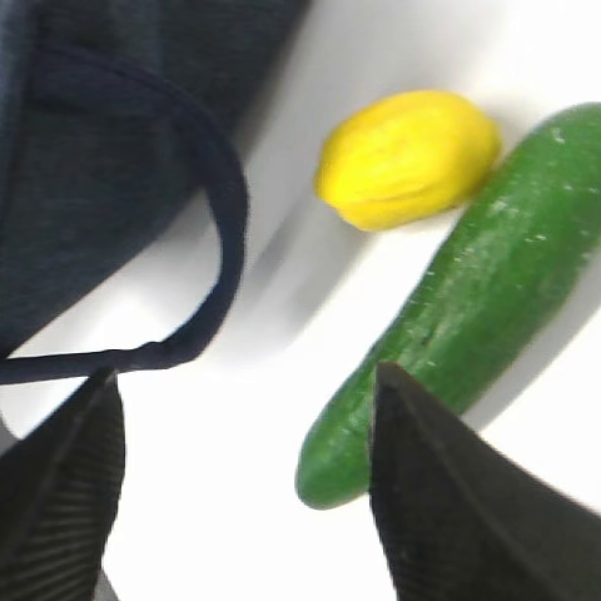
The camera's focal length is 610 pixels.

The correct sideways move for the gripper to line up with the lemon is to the right.
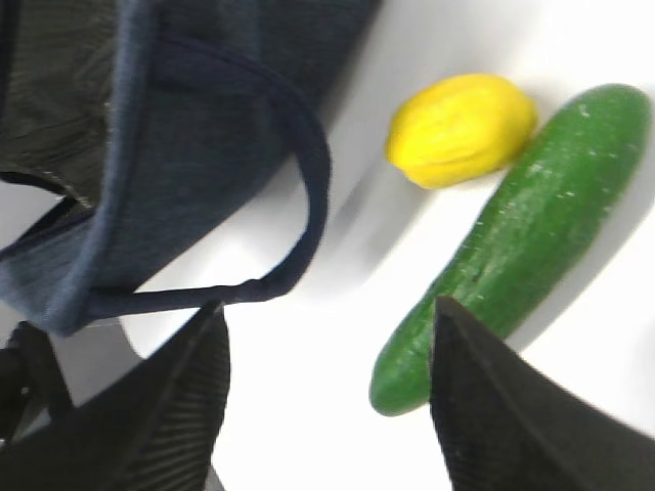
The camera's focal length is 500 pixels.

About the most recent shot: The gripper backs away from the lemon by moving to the left.
